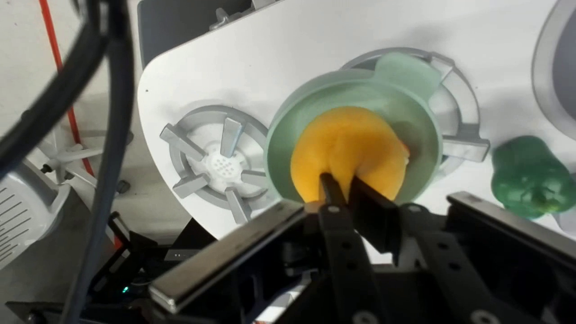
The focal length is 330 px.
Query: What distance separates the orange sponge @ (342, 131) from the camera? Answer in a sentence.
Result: From where the picture was taken, the orange sponge @ (342, 131) is about 6.7 inches away.
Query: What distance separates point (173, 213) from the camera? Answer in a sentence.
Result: From where the picture was taken, point (173, 213) is about 73.1 inches away.
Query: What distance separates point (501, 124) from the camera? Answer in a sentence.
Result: From where the picture was taken, point (501, 124) is about 9.9 inches away.
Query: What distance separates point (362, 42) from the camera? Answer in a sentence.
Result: From where the picture was taken, point (362, 42) is about 9.7 inches away.
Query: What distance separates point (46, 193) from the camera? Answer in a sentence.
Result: From where the picture was taken, point (46, 193) is about 51.9 inches away.
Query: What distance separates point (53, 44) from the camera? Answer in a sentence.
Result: From where the picture was taken, point (53, 44) is about 53.8 inches away.
